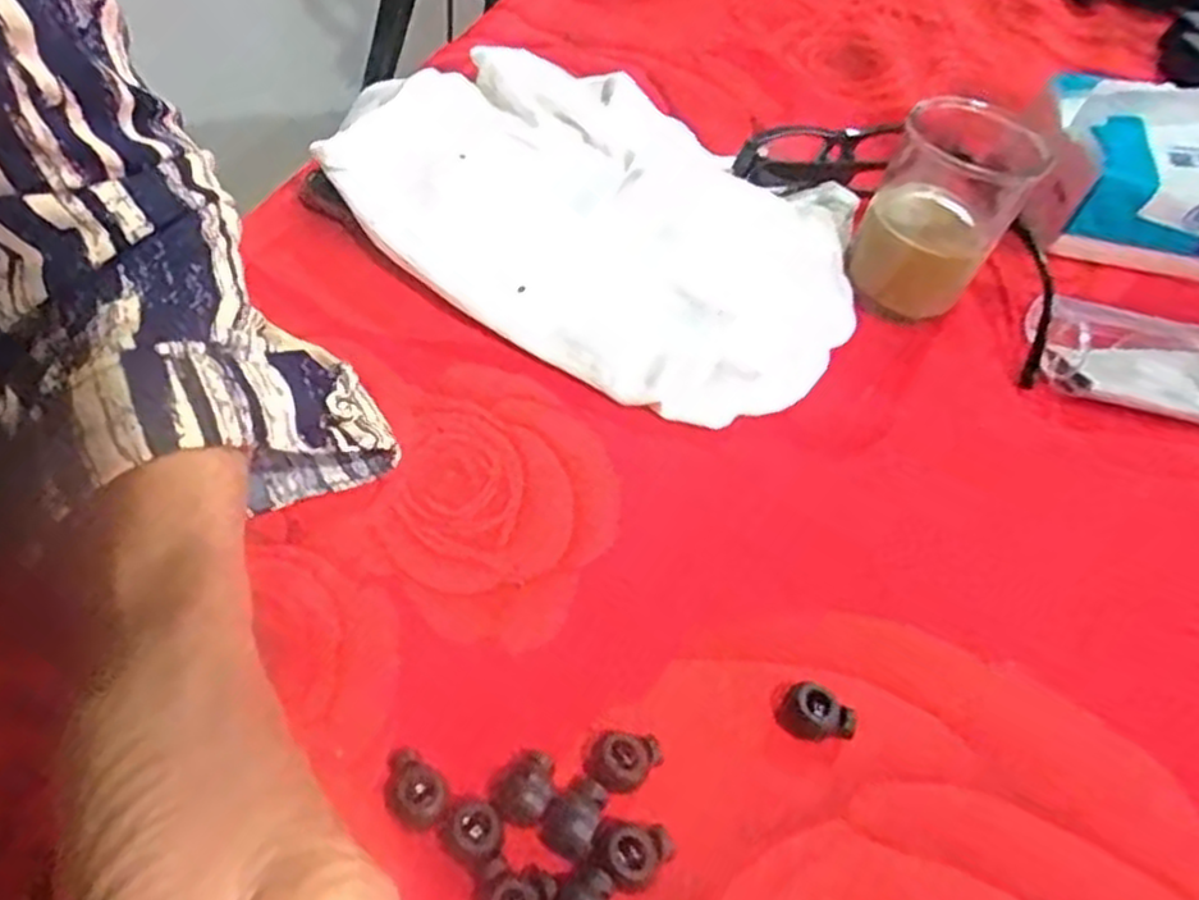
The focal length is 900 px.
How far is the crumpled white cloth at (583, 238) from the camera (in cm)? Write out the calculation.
Edge pixels: (359, 93), (838, 348)
True span ≈ 24.1 cm
Span in pixels = √((838 - 359)² + (348 - 93)²) = 543 px
Distance = focal length × true span / span in pixels = 900 × 24.1 / 543 = 39.9 cm
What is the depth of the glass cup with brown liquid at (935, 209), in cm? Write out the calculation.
Edge pixels: (1000, 108), (869, 311)
True span ≈ 10.0 cm
Span in pixels = √((1000 - 869)² + (311 - 108)²) = 242 px
Distance = focal length × true span / span in pixels = 900 × 10.0 / 242 = 37.2 cm
